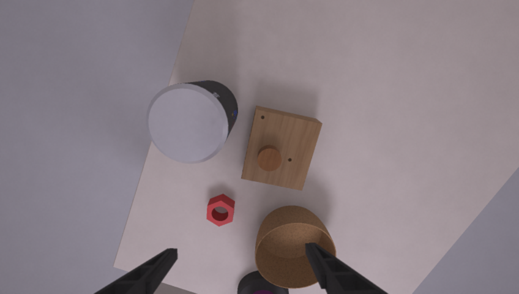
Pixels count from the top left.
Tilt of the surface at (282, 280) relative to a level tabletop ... 88 degrees
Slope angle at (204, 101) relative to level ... 0 degrees
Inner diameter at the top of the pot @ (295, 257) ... 4.3 inches
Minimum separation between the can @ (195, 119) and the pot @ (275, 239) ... 5.3 inches
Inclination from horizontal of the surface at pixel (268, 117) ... 0 degrees
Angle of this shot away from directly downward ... 18 degrees
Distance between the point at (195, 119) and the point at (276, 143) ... 4.6 inches
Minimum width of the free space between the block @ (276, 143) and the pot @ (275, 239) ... 1.4 inches
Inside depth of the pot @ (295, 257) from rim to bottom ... 2.0 inches
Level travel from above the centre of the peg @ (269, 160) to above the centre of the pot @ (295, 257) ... 5.8 inches
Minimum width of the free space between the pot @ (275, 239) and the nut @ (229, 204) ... 1.6 inches
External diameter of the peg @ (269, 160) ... 1.2 inches
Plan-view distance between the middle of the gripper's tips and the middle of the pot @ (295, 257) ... 6.5 inches
